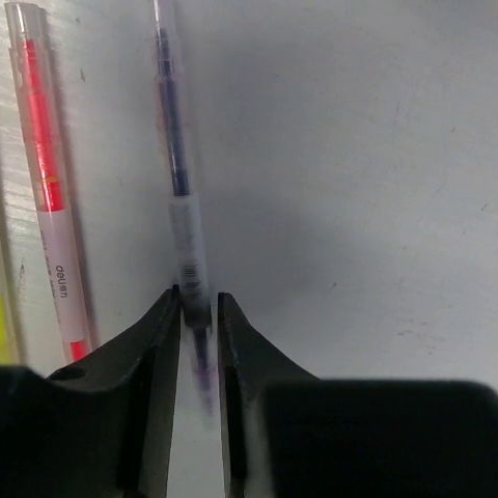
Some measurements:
**To line the red pen at pixel (29, 51) up horizontally with the blue pen at pixel (172, 123) in the image, which way should it slide, right or left?
A. left
B. right**
B

**Hauling the red pen at pixel (29, 51) over to the blue pen at pixel (172, 123), which side of the red pen at pixel (29, 51) is the leading side, right or left?
A. right
B. left**
A

